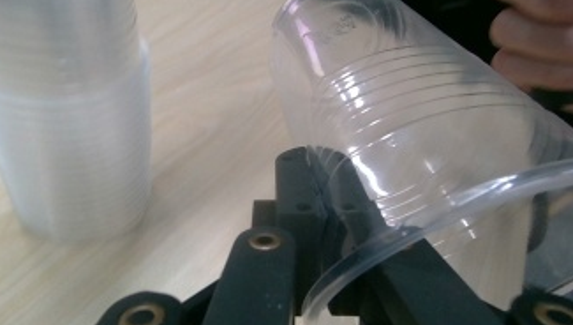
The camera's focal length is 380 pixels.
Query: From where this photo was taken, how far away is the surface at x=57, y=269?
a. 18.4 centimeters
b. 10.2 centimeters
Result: a
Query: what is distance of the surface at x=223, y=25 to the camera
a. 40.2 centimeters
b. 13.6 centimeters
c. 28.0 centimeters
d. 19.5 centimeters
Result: a
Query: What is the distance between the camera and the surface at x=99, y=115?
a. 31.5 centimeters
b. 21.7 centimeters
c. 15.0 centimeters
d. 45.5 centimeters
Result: c
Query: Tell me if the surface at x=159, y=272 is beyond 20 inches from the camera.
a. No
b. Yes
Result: a
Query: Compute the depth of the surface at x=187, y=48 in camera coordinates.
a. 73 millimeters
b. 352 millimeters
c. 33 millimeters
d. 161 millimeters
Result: b
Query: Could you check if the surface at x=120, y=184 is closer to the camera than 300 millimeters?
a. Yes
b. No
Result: a
